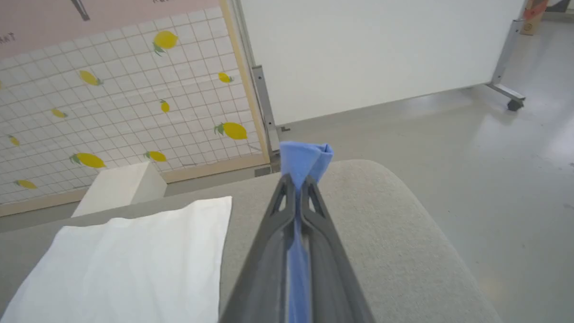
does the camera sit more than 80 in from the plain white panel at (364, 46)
no
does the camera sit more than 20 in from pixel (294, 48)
yes
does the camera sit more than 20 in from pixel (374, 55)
yes
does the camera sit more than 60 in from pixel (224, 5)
no
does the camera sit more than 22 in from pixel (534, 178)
yes
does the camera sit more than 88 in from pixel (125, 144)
no
